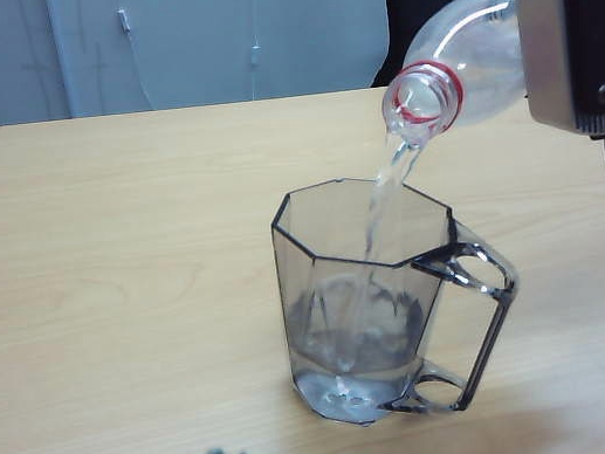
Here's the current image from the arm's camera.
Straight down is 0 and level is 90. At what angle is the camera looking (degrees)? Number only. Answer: 60
